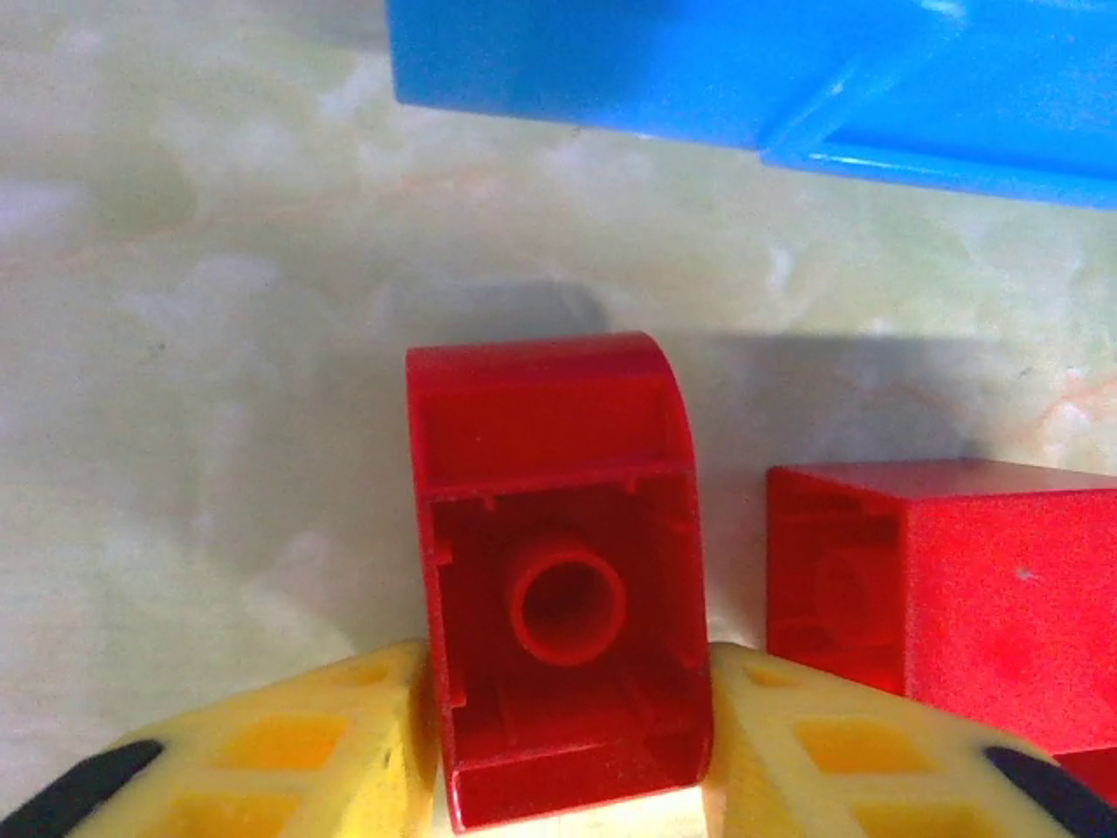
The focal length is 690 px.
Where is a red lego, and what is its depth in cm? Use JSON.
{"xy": [599, 646], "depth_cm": 8.3}
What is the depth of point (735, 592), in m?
0.106
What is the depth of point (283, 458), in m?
0.093
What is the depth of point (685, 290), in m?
0.102
